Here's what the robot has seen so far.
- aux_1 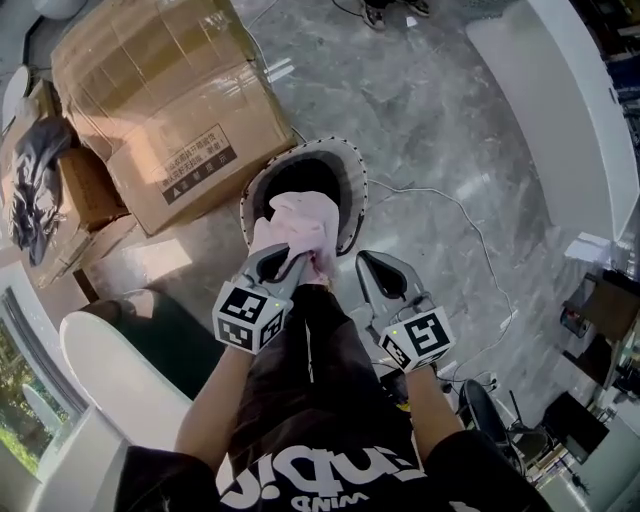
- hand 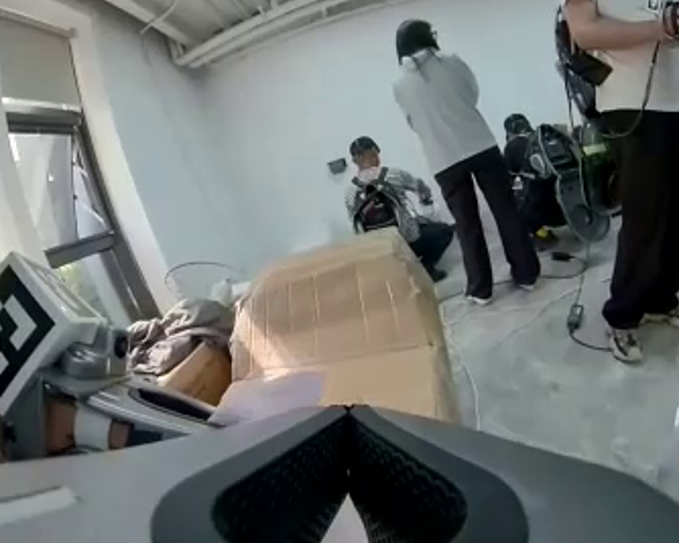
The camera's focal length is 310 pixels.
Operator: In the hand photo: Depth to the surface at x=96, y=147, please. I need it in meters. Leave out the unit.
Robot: 1.57
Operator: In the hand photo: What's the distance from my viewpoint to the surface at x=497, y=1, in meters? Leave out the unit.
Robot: 2.12
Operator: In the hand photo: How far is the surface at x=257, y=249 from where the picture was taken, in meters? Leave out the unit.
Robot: 3.08
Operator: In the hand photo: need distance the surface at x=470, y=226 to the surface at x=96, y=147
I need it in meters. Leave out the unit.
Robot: 2.26
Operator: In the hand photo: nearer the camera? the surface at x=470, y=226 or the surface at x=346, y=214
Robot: surface at x=470, y=226
